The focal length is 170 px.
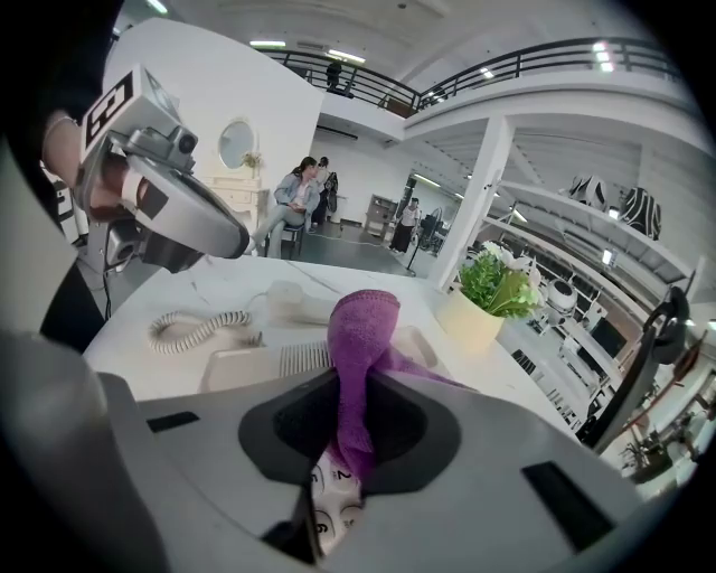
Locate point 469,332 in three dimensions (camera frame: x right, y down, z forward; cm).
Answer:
(20.0, 8.7, 26.3)

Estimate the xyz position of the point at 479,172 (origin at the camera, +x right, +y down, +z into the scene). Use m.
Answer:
(1.312, -1.198, 1.381)

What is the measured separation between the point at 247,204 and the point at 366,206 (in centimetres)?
345.0

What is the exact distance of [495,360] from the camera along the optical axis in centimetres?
25.3

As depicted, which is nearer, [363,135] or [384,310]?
[384,310]

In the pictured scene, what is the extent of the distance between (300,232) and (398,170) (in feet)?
12.186

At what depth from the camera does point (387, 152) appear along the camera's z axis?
3710 mm

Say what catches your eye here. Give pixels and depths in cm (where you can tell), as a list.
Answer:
- coiled cord (201, 328)
- cloth (361, 335): 10.6 cm
- handset (284, 299): 20.0 cm

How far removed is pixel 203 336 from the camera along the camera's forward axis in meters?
0.139

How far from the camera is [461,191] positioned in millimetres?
4210

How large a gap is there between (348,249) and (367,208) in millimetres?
1999

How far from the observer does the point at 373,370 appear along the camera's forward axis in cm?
9.6

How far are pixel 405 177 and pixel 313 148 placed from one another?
2.535m

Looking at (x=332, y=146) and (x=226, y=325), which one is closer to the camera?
(x=226, y=325)

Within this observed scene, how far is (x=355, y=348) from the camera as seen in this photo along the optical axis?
0.335 ft

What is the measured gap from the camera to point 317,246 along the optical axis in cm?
286.2

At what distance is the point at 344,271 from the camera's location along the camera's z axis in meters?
0.417

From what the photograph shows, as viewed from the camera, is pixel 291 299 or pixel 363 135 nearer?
pixel 291 299
